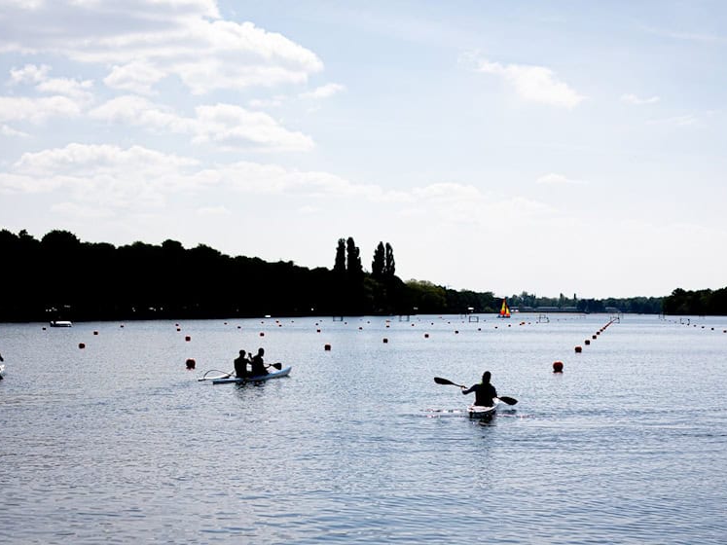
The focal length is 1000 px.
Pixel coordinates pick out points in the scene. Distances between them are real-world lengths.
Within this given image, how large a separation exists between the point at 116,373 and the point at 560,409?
31.8m

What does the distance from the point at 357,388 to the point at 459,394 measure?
6.41 meters

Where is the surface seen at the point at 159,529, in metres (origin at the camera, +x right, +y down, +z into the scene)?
(-4.04, 5.09, 20.00)

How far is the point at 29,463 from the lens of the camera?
91.5 ft

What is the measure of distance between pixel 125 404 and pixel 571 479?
2494cm

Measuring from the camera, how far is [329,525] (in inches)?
804

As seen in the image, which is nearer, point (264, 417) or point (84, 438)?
point (84, 438)

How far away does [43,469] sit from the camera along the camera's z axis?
88.4 ft

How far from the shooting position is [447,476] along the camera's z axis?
84.8ft

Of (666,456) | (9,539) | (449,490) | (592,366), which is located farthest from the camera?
(592,366)

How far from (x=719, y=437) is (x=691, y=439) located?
1.10 metres

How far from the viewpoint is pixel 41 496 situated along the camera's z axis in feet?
76.4

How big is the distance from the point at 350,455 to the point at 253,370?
28.2m

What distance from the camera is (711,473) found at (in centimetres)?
2571

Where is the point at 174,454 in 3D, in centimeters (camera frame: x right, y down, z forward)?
(-553, 535, 2965)

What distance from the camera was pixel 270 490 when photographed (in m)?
24.1

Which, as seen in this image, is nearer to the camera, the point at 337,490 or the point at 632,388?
the point at 337,490

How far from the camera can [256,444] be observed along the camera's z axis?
1260 inches

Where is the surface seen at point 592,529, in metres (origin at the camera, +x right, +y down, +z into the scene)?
(4.51, 5.07, 19.63)

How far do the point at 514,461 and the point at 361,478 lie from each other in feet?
16.5

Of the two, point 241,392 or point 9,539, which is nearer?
point 9,539

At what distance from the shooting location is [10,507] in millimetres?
22066

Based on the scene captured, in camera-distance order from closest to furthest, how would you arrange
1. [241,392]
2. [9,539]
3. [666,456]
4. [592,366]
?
[9,539]
[666,456]
[241,392]
[592,366]
